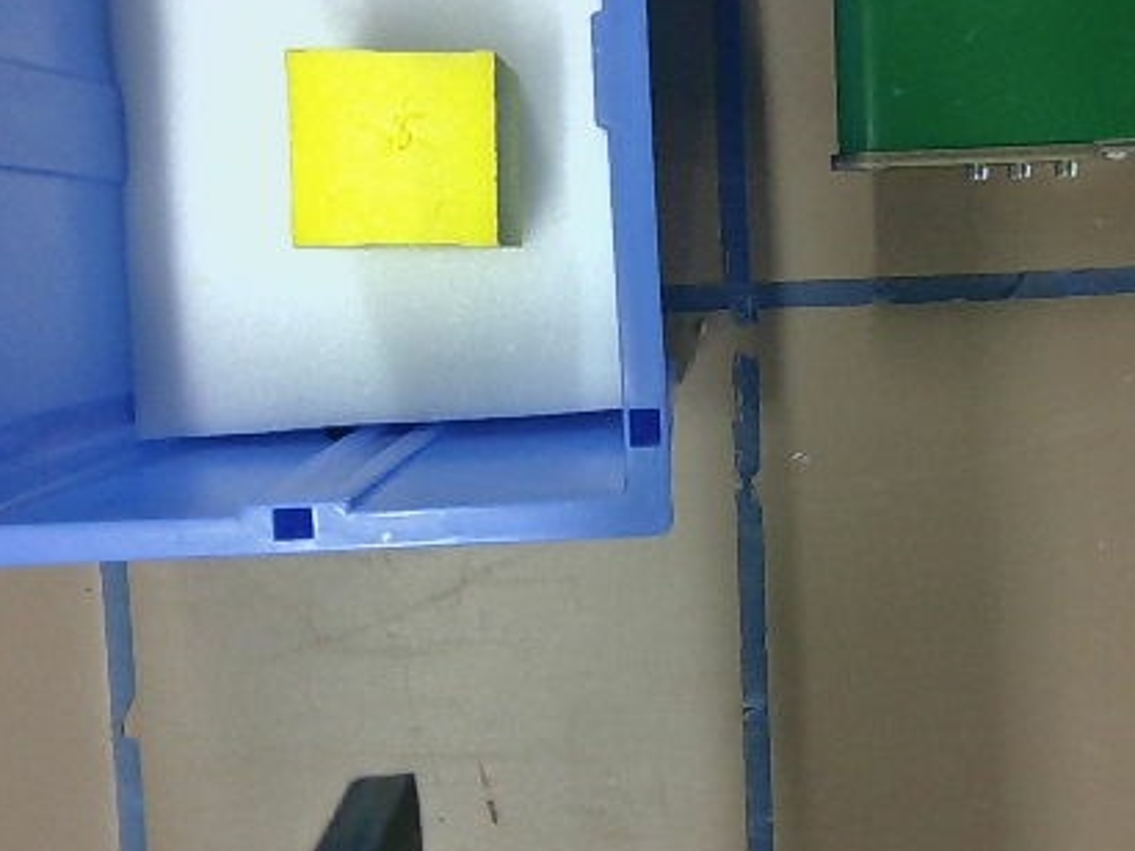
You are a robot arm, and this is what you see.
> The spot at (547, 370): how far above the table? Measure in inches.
Its height is 1.3 inches.
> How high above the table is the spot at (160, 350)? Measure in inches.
It's 1.4 inches up.
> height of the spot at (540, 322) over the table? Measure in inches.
It's 1.3 inches up.
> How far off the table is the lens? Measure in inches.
The camera is at 18.9 inches.
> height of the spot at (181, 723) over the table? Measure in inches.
Its height is 0.0 inches.
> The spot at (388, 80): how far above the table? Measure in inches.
It's 3.4 inches up.
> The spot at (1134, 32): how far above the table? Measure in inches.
It's 2.9 inches up.
